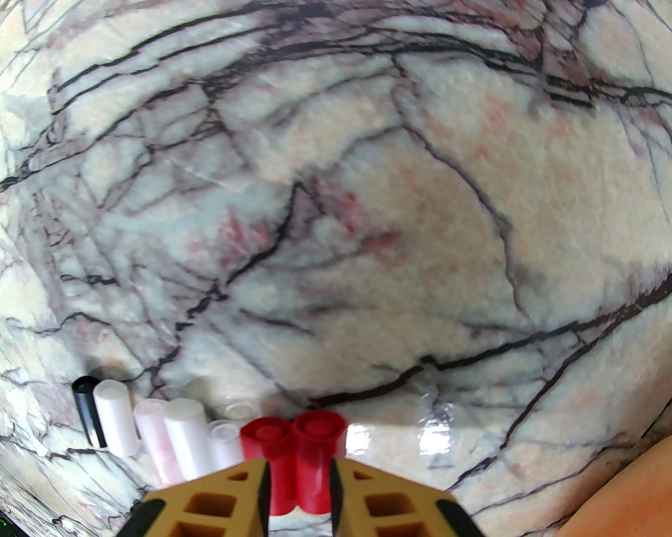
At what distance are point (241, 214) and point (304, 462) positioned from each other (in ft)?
0.258

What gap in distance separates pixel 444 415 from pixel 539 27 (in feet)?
0.441

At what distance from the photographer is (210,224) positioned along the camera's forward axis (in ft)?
0.350

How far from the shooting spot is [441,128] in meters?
0.087

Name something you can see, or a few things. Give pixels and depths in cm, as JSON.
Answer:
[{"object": "red pen cap", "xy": [317, 451], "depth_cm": 9.5}]

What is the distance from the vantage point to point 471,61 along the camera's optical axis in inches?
3.17

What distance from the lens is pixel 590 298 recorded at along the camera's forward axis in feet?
0.272

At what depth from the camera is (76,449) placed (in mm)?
150

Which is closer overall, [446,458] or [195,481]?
[195,481]

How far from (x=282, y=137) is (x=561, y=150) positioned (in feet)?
0.282

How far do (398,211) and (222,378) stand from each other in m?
0.078

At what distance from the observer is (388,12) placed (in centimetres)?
8.3

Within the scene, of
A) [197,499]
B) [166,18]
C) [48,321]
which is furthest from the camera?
[48,321]

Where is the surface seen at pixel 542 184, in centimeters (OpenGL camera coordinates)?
(7.0, 2.5, -8.2)

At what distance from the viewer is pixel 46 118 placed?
11.7cm

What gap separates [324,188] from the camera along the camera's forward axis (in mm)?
97

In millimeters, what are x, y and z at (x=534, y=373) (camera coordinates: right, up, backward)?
(75, -33, -91)

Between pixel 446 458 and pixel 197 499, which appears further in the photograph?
pixel 446 458
